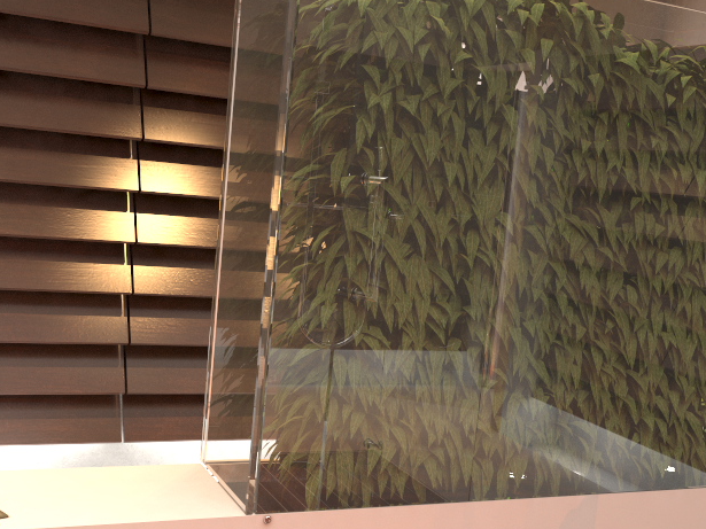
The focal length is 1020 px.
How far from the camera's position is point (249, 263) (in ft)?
6.70

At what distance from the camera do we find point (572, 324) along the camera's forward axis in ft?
7.34

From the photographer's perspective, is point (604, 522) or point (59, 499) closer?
point (59, 499)

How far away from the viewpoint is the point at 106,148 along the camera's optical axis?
3804mm

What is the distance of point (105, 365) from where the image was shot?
12.7ft

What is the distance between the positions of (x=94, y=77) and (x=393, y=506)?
219 centimetres

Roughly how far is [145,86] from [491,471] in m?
2.27

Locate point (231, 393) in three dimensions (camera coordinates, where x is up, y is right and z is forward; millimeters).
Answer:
(-266, -251, 2115)

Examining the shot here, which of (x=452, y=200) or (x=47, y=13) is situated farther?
(x=47, y=13)

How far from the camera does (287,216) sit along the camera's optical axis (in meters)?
1.95

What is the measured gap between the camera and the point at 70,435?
12.5 feet

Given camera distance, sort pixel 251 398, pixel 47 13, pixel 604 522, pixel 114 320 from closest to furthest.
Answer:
1. pixel 251 398
2. pixel 604 522
3. pixel 47 13
4. pixel 114 320

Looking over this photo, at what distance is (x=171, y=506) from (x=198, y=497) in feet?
0.26

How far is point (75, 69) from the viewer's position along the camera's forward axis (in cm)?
367

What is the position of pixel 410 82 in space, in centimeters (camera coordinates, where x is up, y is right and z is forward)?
(36, 11, 202)

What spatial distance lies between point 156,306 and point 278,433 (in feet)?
6.69

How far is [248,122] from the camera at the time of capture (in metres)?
2.09

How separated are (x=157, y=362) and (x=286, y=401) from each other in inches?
80.8

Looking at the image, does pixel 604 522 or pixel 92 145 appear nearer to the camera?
pixel 604 522

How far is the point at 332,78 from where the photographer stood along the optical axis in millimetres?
1952

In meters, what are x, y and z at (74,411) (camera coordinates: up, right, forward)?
(-0.55, -1.04, 3.85)

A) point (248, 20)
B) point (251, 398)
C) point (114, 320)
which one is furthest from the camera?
point (114, 320)

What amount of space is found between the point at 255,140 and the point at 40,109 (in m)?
1.87
